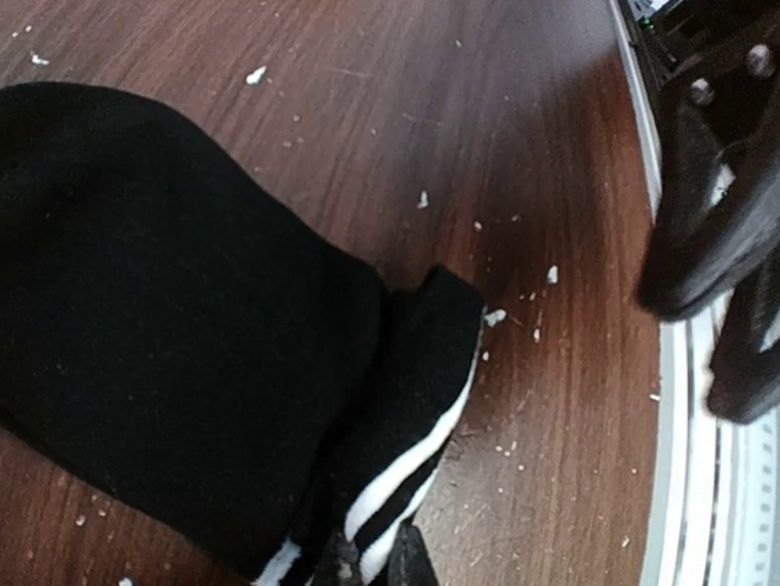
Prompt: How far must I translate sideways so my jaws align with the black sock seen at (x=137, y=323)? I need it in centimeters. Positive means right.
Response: -4.9

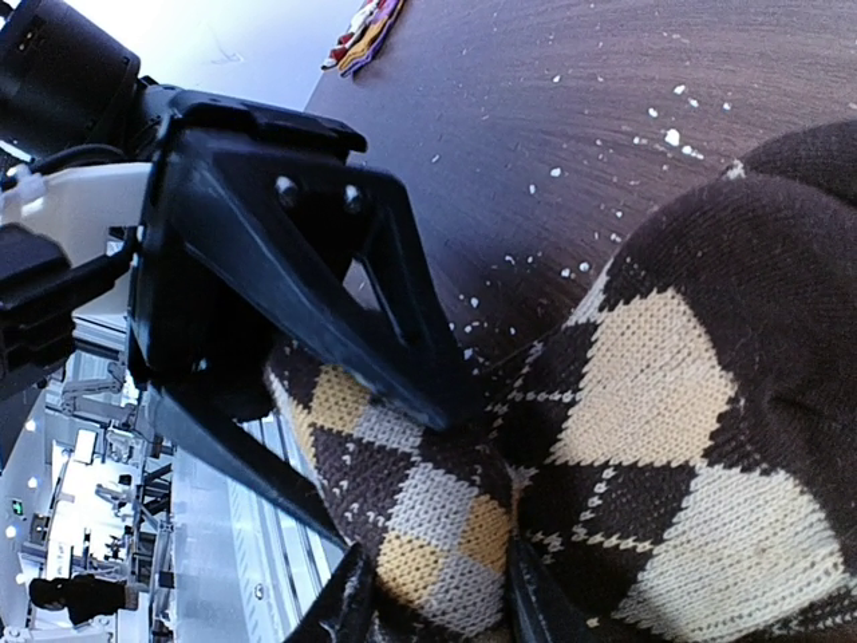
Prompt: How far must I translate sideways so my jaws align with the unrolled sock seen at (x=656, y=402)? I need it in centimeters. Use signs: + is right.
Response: 4.1

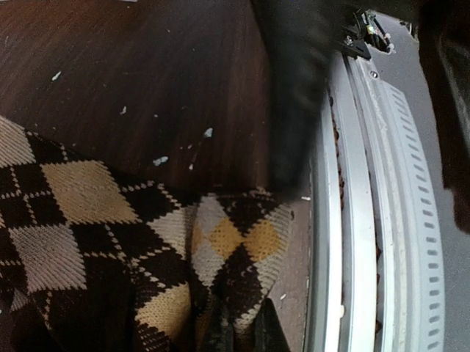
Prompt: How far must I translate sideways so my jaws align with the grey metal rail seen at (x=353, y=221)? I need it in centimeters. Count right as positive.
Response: 7.0

